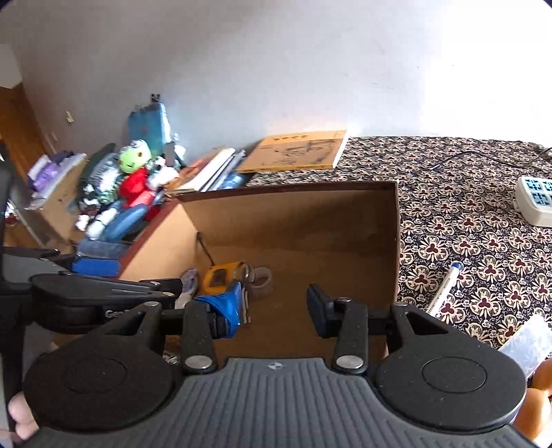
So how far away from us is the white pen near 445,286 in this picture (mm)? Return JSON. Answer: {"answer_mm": 248}
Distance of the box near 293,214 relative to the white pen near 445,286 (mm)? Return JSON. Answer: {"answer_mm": 219}
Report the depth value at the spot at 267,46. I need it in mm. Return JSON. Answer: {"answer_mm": 565}
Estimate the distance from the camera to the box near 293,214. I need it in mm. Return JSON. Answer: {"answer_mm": 348}
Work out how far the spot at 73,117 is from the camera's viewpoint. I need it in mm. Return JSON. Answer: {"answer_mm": 1158}
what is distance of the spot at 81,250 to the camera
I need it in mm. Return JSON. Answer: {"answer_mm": 738}
